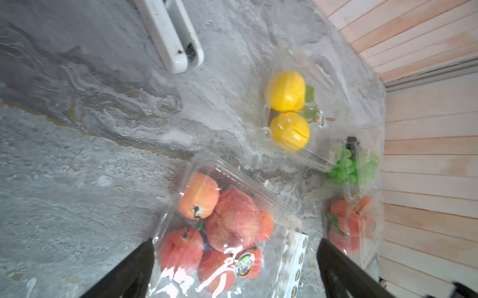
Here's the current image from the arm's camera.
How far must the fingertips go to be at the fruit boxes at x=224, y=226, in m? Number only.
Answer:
0.082
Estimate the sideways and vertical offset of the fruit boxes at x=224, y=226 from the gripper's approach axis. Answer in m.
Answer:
left by 0.010 and down by 0.055
